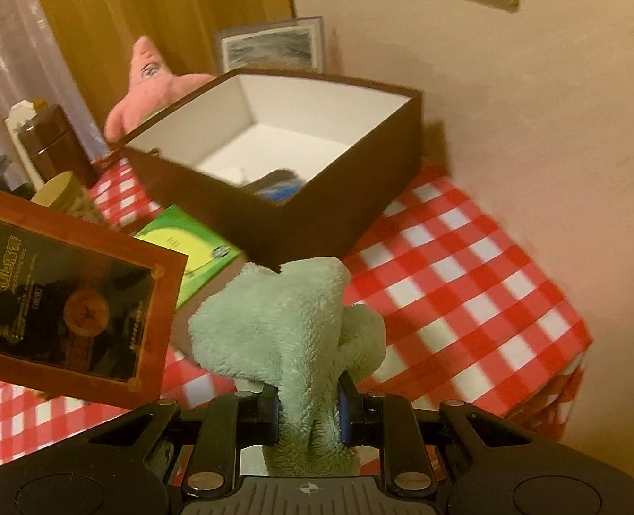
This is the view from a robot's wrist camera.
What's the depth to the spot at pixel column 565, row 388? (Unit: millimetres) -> That's 294 mm.
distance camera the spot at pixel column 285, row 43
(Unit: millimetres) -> I'd estimate 566 mm.
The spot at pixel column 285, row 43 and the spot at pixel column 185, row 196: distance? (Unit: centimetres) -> They're about 38.5 cm apart.
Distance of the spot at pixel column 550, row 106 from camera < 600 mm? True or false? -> true
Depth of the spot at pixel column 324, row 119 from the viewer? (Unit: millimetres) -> About 504 mm from the camera.
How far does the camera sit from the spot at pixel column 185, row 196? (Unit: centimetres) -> Around 38.3 cm.
